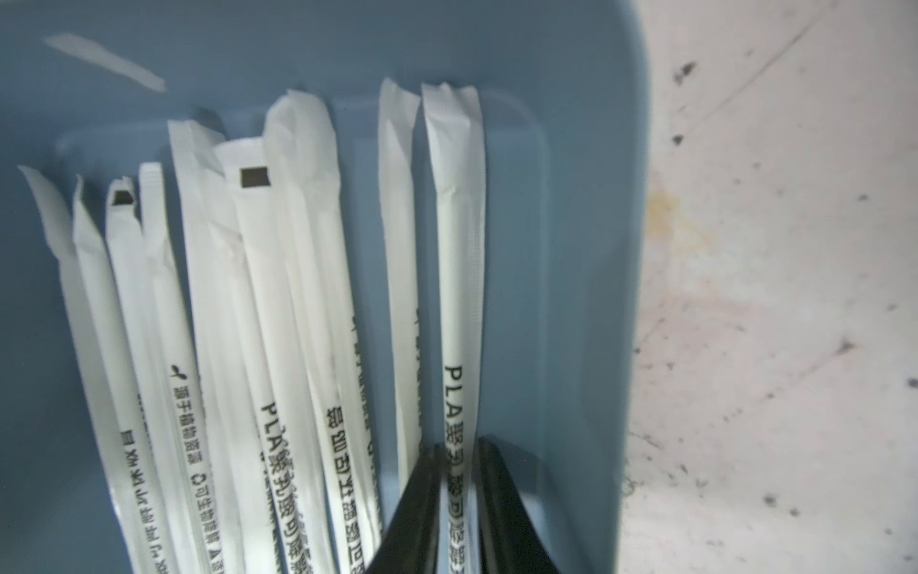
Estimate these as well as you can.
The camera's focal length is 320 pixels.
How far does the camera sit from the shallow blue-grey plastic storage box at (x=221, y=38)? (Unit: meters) approx. 0.067 m
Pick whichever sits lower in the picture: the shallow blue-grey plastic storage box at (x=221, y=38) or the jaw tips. the jaw tips
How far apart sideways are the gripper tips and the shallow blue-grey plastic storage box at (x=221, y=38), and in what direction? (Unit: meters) 0.049 m left
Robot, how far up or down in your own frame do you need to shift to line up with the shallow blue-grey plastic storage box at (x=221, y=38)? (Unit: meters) 0.100 m up
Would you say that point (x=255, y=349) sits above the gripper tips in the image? yes
